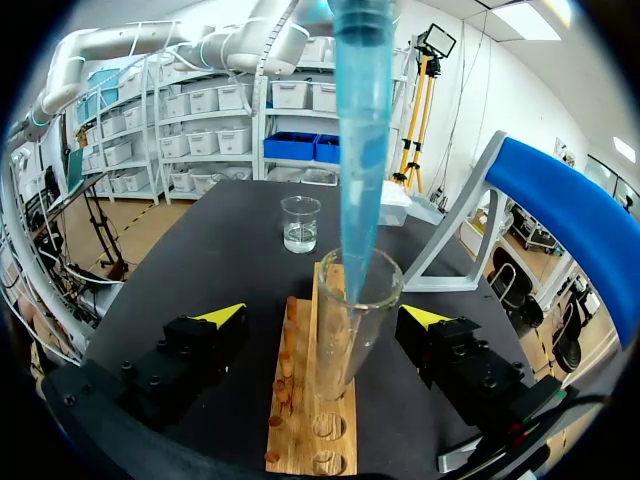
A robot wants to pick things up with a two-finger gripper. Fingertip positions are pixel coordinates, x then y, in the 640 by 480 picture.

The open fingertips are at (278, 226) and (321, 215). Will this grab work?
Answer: Yes

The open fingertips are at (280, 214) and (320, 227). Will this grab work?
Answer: Yes

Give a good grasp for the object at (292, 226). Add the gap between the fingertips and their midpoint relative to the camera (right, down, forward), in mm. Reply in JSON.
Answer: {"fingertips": [[275, 219], [324, 221]], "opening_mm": 86, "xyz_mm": [-41, -24, 360]}

